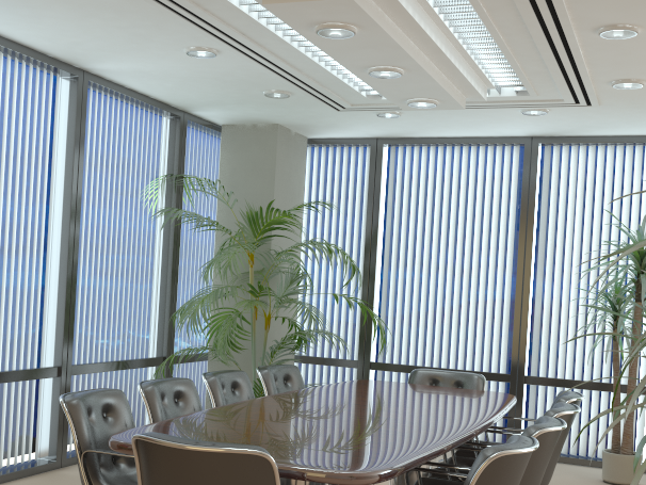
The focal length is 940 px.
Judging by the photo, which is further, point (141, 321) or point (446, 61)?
point (141, 321)

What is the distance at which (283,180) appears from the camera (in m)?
9.22

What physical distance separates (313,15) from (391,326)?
516 cm

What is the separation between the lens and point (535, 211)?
9.10 m

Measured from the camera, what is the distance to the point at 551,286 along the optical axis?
9087 millimetres

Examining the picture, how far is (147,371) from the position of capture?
27.4 feet

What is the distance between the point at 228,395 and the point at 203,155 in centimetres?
346

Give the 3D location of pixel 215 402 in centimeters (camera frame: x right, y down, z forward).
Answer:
(-72, 108, 627)

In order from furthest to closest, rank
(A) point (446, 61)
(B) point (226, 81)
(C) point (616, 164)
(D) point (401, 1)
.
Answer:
(C) point (616, 164), (B) point (226, 81), (A) point (446, 61), (D) point (401, 1)

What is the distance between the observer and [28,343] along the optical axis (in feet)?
22.1

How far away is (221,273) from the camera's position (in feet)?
30.1

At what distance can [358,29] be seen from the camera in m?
5.03

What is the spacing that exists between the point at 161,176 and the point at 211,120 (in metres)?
0.91

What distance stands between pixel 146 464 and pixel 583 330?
522 cm

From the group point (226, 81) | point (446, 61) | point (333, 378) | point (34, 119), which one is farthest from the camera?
point (333, 378)

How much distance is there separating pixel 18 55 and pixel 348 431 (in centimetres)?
359

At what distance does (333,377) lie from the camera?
9695 mm

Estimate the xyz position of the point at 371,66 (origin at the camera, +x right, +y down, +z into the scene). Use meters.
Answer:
(0.29, -1.07, 5.83)

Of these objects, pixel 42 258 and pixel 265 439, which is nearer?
pixel 265 439

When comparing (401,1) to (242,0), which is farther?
(242,0)

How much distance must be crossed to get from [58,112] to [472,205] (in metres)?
4.17

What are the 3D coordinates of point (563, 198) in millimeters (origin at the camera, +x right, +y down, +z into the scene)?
(2258, -404, 9058)

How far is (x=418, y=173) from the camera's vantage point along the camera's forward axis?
31.5ft
